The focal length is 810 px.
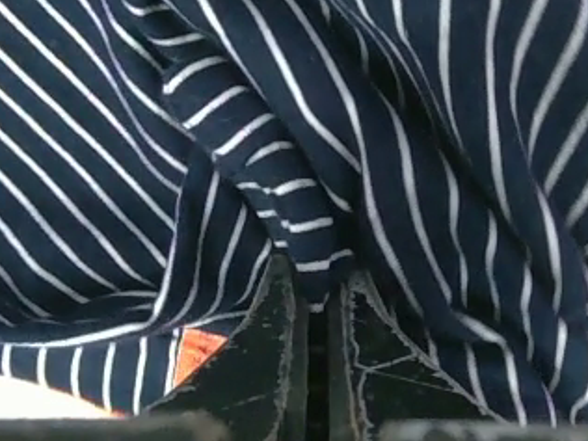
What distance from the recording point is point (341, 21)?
5.06 inches

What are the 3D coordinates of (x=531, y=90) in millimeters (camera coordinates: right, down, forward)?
(39, -21, 129)

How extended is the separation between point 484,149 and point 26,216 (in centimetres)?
8.9

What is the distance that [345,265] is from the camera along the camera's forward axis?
131 millimetres

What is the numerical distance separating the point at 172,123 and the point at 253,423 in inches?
3.11

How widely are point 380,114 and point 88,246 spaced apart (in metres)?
0.067

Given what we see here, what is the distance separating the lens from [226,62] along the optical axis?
0.441ft

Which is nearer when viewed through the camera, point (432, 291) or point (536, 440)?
point (536, 440)

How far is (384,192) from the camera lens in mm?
134

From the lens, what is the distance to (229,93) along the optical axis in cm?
13.4

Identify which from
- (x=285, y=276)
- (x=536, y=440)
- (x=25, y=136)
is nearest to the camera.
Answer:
(x=536, y=440)

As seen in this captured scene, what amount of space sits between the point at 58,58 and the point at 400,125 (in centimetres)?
6.4

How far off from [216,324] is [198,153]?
3.6 cm

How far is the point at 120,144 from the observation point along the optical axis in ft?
0.505

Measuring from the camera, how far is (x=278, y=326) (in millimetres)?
106

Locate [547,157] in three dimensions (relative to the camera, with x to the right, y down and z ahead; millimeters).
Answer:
(43, -11, 135)

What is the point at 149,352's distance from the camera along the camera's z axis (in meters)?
0.165

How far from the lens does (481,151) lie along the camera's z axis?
13.2 centimetres

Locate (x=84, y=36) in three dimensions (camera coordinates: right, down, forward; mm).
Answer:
(-38, -33, 145)

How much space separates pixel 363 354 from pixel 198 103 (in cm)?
5.9

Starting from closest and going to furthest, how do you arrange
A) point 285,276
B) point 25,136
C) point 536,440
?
point 536,440 → point 285,276 → point 25,136
